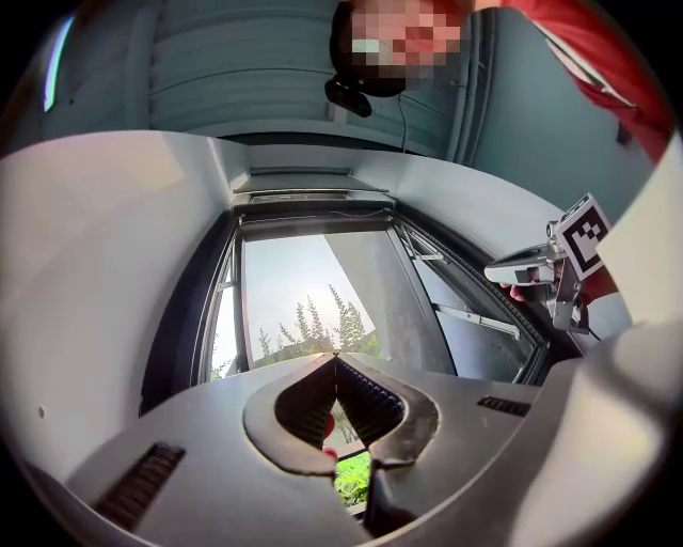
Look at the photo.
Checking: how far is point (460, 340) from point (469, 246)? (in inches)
roughly 13.5 in
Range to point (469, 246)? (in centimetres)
44.7 cm, roughly.
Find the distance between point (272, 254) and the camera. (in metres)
Maybe 0.576 m.
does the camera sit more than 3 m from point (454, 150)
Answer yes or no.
No
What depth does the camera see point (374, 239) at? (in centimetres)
74.5 cm, roughly.
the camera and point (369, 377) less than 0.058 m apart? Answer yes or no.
No
